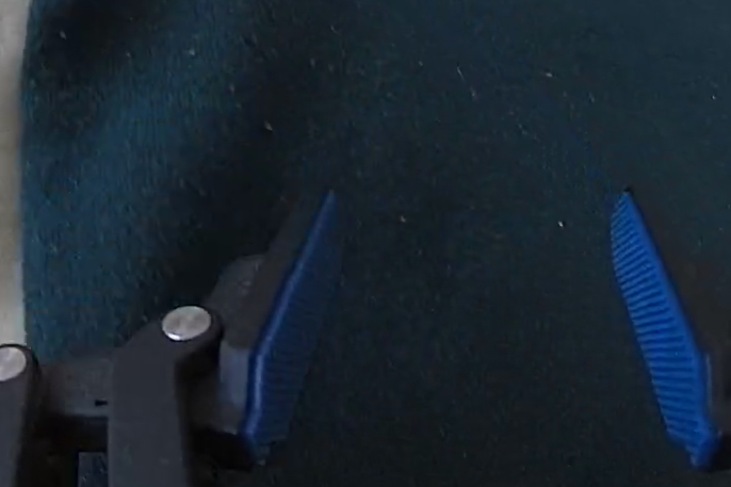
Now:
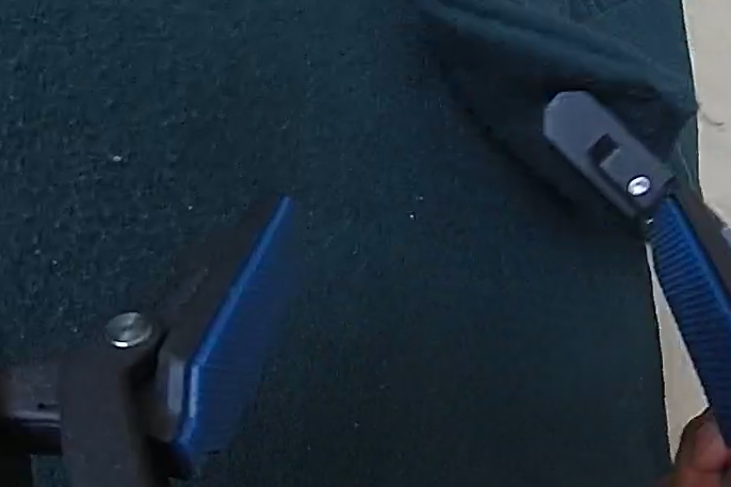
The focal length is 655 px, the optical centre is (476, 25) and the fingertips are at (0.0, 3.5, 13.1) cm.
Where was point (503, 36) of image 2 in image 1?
out of view
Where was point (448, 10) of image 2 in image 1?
out of view
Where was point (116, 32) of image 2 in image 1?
[519, 10]
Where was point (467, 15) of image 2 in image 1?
out of view
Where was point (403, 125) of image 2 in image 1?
[690, 42]
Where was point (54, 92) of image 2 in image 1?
[502, 45]
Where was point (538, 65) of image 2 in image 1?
out of view
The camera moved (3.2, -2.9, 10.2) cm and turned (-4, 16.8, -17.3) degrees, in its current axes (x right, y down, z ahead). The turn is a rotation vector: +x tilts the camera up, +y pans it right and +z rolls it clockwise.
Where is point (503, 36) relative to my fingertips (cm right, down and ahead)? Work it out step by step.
Match in image 1: out of view, so can't triangulate
Depth ~ 22.9 cm
Right of the camera = (x - centre x) * depth / focal length = (503 - 476) * 22.9 / 655 = 0.9 cm
Down from the camera = (y - centre y) * depth / focal length = (36 - 25) * 22.9 / 655 = 0.4 cm
From the fingertips = (right, down, depth) - fingertips = (0.9, 0.4, 22.9) - (0.0, 3.5, 13.1) = (0.9, -3.1, 9.8) cm
Would closing now pinch that exact spot? no
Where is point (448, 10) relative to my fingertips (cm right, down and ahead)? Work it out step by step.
Match in image 1: out of view, so can't triangulate
Depth ~ 23.2 cm
Right of the camera = (x - centre x) * depth / focal length = (448 - 476) * 23.2 / 655 = -1.0 cm
Down from the camera = (y - centre y) * depth / focal length = (10 - 25) * 23.2 / 655 = -0.5 cm
From the fingertips = (right, down, depth) - fingertips = (-1.0, -0.5, 23.2) - (0.0, 3.5, 13.1) = (-1.0, -4.0, 10.1) cm
Would closing now pinch that exact spot? no
